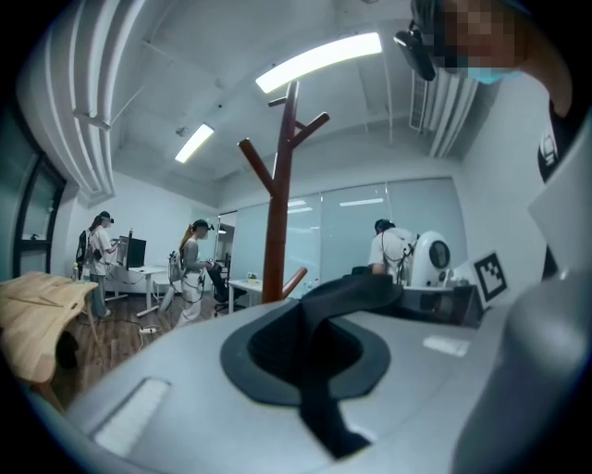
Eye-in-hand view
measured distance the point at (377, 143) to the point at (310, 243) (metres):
2.30
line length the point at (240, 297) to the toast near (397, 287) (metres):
toast not found
